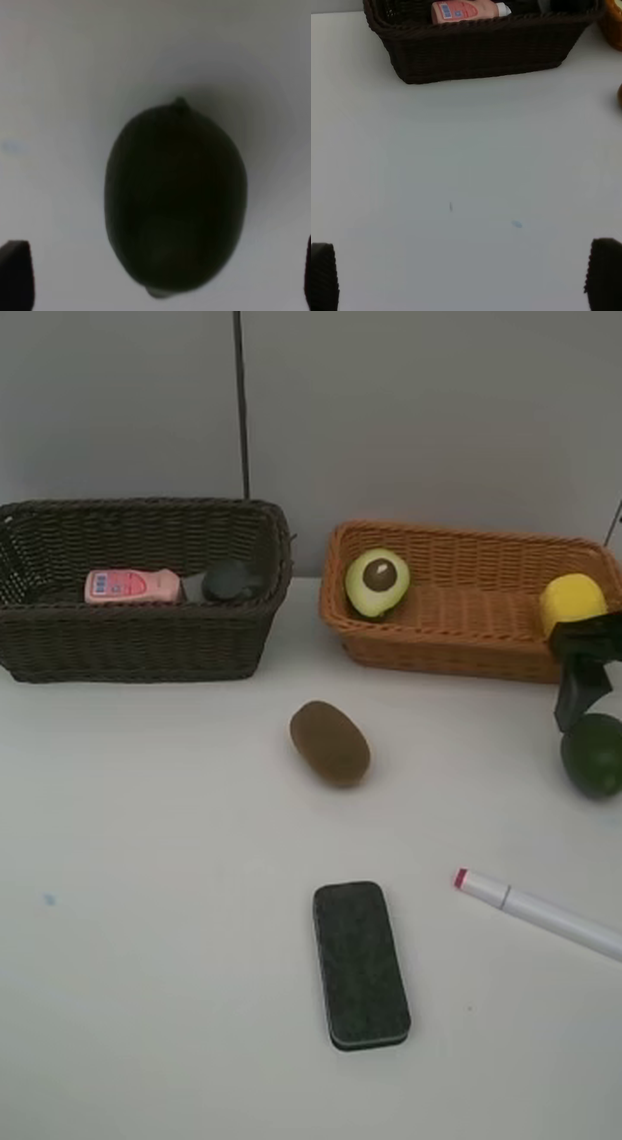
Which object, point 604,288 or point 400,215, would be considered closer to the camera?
point 604,288

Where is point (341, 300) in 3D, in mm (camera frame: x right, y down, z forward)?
(-114, 132, 356)

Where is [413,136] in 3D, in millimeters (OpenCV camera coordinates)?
(-66, -24, 486)

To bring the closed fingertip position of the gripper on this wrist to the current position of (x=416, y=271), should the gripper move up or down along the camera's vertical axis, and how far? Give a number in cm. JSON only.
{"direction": "down", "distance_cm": 8.1}

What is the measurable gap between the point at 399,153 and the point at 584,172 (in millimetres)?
220

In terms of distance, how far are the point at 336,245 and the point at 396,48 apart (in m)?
0.240

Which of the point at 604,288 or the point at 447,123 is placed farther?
the point at 447,123

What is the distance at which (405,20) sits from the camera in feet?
2.063

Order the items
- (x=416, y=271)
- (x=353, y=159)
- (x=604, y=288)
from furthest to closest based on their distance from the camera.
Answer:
(x=353, y=159) → (x=416, y=271) → (x=604, y=288)

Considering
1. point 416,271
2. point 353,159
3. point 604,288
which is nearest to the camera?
point 604,288

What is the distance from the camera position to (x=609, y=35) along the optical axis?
2.000 ft

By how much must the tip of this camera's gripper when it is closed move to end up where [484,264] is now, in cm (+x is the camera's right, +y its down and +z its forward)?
(1.9, 7.6, 26.4)

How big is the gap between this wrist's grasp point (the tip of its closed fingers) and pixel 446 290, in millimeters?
263

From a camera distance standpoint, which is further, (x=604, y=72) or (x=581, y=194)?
(x=604, y=72)

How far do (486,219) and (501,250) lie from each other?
37 mm

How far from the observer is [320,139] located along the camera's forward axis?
1.547ft

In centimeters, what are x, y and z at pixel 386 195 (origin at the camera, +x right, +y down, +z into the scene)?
(-8.9, 4.5, 43.0)

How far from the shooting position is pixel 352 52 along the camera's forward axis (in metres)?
0.576

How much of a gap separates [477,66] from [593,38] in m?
0.223

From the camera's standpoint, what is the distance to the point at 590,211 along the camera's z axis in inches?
17.08

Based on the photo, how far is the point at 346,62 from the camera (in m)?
0.561

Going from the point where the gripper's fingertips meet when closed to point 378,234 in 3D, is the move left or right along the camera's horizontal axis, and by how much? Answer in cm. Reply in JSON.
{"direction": "left", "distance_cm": 8.9}

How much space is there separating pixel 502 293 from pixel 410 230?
0.362 feet

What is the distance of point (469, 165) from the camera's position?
18.30 inches

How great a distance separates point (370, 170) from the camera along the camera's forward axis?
450 mm

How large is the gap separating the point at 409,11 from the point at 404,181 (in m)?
0.330

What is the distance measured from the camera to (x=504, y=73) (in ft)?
1.849
